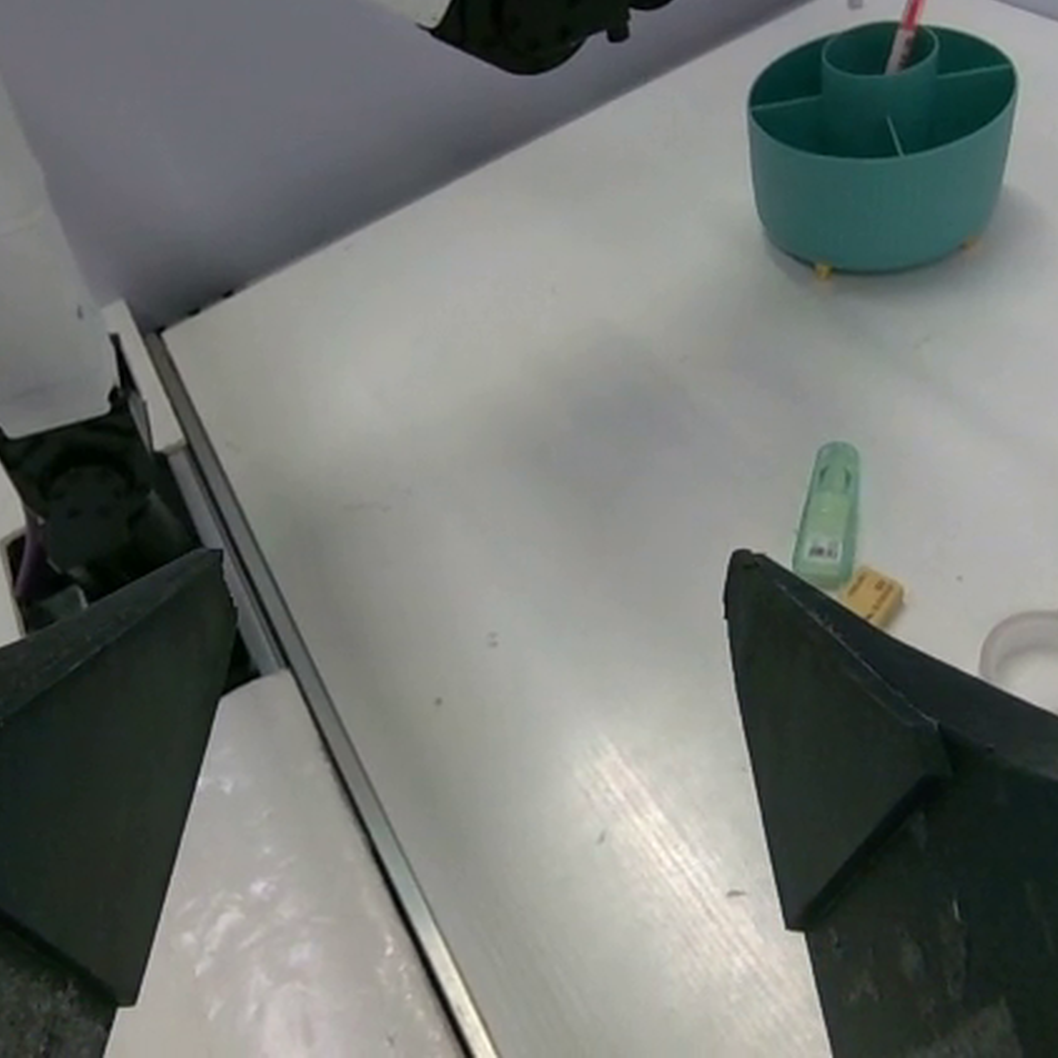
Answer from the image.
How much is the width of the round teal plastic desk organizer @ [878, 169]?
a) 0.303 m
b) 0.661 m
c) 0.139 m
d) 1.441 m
c
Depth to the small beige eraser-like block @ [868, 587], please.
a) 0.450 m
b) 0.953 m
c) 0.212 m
a
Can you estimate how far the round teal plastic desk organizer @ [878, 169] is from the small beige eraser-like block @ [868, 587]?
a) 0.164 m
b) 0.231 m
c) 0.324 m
b
